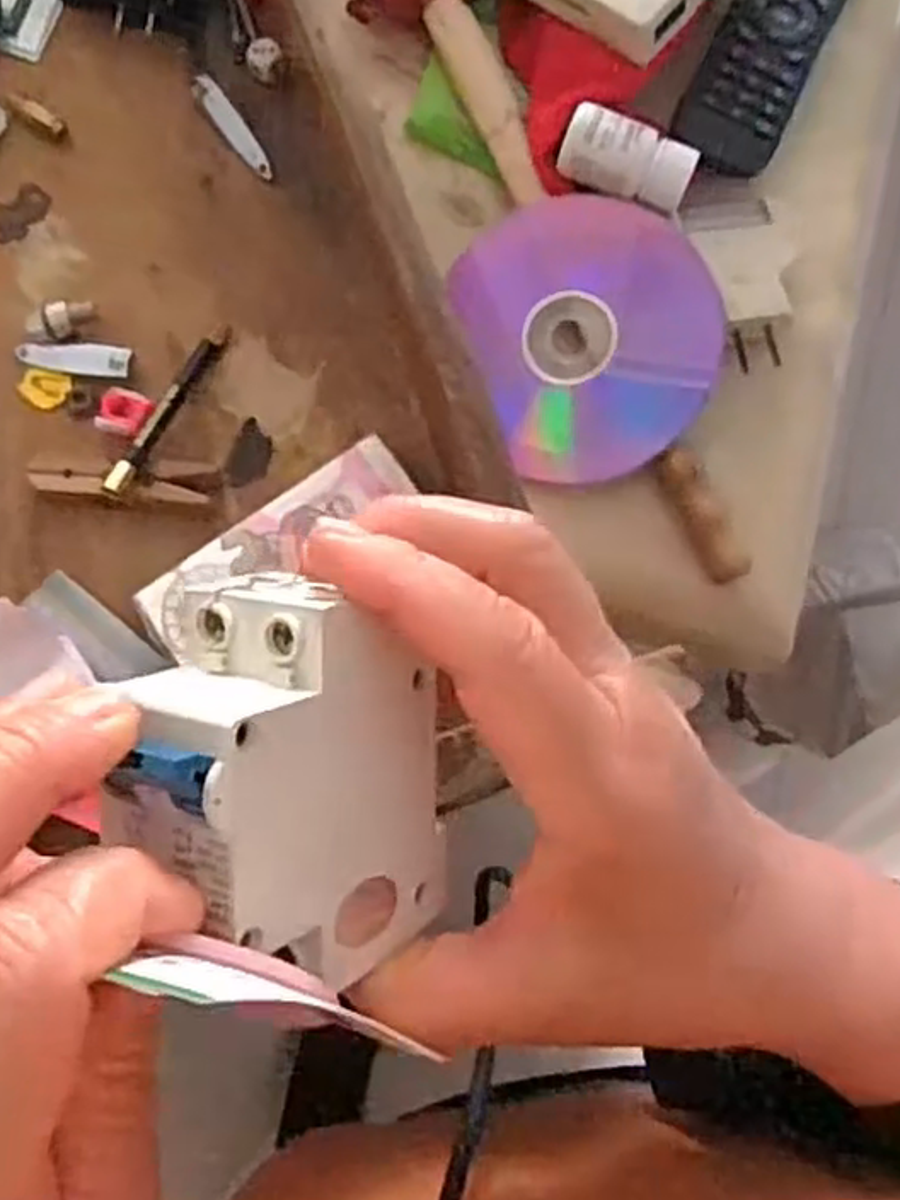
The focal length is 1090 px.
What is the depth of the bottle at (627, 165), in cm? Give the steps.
Edge pixels: (563, 135), (691, 183)
Actual span across the line of sight ≈ 5.4 cm
Apparent span = √((691 − 563)² + (183 − 135)²) = 137 px
Distance = focal length × actual span / apparent span = 1090 × 5.4 / 137 = 43.0 cm
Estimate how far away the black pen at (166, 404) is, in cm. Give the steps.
Edge pixels: (224, 331), (109, 498)
Actual span across the line of sight ≈ 7.6 cm
Apparent span = √((224 − 109)² + (498 − 331)²) = 203 px
Distance = focal length × actual span / apparent span = 1090 × 7.6 / 203 = 40.8 cm
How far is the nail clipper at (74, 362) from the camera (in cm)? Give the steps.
Edge pixels: (14, 351), (133, 364)
Actual span across the line of sight ≈ 4.6 cm
Apparent span = √((133 − 14)² + (364 − 351)²) = 120 px
Distance = focal length × actual span / apparent span = 1090 × 4.6 / 120 = 41.8 cm
